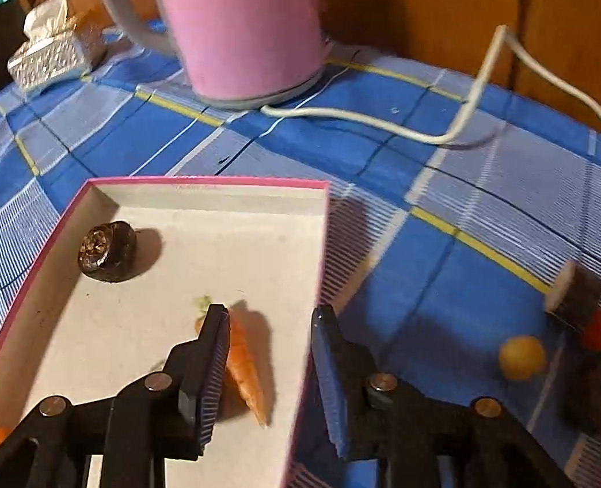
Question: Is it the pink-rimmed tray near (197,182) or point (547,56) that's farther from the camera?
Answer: Point (547,56), by depth.

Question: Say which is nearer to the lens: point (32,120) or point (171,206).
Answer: Point (171,206) is closer.

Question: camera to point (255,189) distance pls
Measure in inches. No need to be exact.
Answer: About 8 inches.

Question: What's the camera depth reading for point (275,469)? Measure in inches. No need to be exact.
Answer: It's 5 inches away.

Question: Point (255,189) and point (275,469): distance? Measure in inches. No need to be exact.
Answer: roughly 6 inches

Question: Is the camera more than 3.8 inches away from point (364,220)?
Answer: Yes

